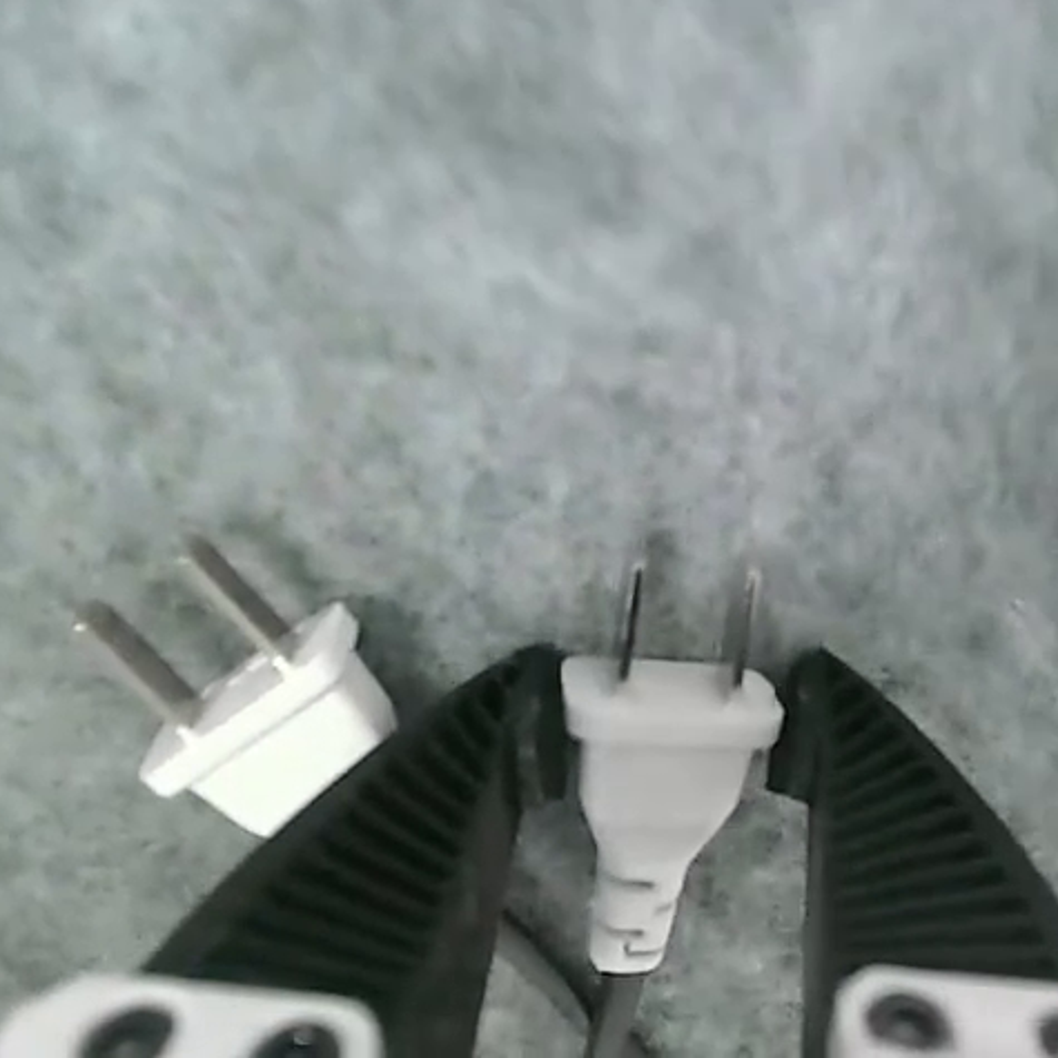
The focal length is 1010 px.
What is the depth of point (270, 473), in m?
0.111
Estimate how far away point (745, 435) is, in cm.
11.7
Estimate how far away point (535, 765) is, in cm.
11.3
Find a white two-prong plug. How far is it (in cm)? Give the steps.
Location: (283, 725)
Edge pixels: (159, 732), (348, 613)
Span in pixels = sqrt((348 - 159)**2 + (732 - 613)**2) = 223 px
Actual span ~ 2.5 cm
Distance = focal length * actual span / span in pixels = 1010 * 2.5 / 223 = 11.3 cm
